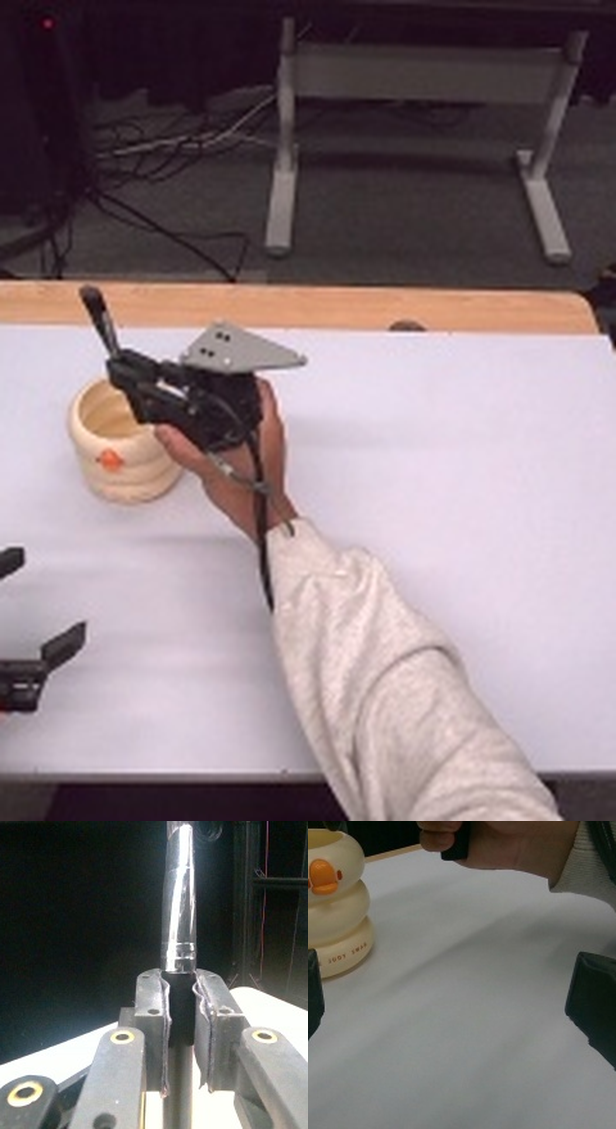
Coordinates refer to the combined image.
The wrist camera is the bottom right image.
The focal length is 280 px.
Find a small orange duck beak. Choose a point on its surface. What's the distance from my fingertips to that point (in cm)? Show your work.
Where the fingertips would meet: at (449, 979), depth: about 11.2 cm
Small orange duck beak: at (322, 876), depth: about 18.0 cm
Forward = object depth - fingertip depth = 18.0 - 11.2 = 6.8 cm
Right of the fingertips: about -7.6 cm
Down from the fingertips: about -6.6 cm
Total distance = sqrt(forward^2 + right^2 + down^2) = sqrt(6.8^2 + (-7.6)^2 + (-6.6)^2) = 12.1 cm
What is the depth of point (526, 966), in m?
0.244
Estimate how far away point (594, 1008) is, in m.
0.082
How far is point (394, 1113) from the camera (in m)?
0.143
